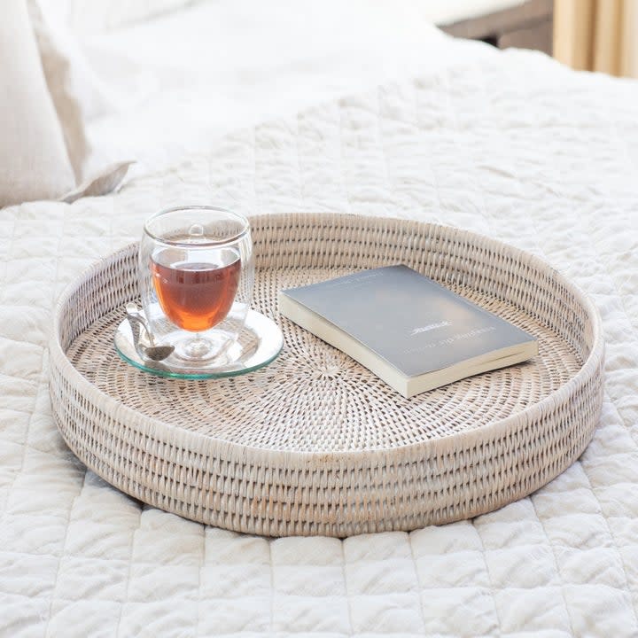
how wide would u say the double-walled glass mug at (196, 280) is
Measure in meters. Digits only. 0.10
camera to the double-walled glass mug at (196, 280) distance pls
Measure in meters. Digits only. 1.27
